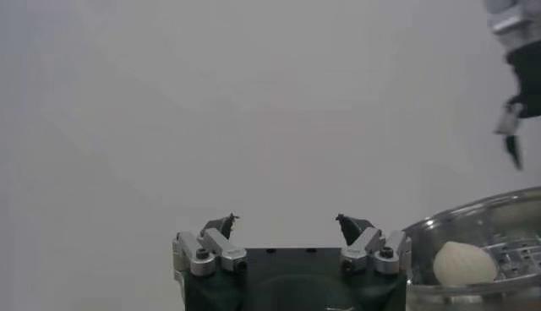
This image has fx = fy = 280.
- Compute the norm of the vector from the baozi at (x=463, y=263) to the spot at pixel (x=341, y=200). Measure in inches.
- Approximately 12.7 in.
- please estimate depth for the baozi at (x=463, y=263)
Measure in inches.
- Approximately 14.7 in.
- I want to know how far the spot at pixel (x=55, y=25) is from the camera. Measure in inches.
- Approximately 23.1 in.
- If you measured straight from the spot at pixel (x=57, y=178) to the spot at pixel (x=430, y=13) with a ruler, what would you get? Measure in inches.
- Approximately 39.6 in.
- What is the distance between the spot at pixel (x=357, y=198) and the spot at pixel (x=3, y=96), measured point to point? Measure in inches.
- Approximately 31.6 in.
